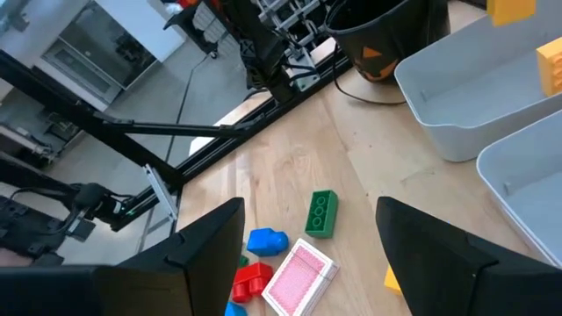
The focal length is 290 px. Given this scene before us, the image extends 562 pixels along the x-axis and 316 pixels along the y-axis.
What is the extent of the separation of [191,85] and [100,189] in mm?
3729

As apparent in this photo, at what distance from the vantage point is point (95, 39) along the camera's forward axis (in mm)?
4847

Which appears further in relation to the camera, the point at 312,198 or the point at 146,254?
the point at 312,198

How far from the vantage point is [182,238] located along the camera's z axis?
70 millimetres

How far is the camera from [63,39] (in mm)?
4725

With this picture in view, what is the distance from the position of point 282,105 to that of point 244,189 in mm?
205

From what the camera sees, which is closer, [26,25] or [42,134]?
[26,25]

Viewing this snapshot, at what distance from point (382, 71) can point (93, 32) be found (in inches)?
230.90

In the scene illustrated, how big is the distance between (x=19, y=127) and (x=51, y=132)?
405 mm

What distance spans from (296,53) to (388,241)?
69.0 cm

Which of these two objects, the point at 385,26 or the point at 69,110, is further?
the point at 69,110

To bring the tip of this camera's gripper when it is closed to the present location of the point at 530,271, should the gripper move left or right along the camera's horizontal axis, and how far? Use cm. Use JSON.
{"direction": "right", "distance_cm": 3.6}

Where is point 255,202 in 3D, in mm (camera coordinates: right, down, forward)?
(-50, 78, 523)

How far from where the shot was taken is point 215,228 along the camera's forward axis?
0.249ft

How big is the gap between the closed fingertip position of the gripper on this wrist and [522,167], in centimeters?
26.2

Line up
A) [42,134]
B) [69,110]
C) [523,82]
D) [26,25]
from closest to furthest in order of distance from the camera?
1. [523,82]
2. [69,110]
3. [26,25]
4. [42,134]

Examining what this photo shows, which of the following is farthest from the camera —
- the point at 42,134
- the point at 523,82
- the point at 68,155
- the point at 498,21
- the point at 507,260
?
the point at 68,155

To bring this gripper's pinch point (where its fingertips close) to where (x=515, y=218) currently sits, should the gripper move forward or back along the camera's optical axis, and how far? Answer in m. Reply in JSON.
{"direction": "forward", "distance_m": 0.110}

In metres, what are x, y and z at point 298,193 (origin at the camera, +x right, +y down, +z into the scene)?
(0.026, 0.056, 0.470)

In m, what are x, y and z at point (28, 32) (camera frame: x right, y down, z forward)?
(-4.029, -2.015, 4.468)

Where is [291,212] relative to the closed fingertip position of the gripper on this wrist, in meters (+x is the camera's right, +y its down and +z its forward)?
(0.005, 0.066, 0.344)

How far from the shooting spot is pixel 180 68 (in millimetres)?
4924

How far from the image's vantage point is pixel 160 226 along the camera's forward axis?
236.2 centimetres

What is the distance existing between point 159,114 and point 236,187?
398.1cm

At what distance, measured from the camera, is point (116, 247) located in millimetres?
2614

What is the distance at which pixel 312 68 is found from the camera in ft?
2.07

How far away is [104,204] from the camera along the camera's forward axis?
0.77 m
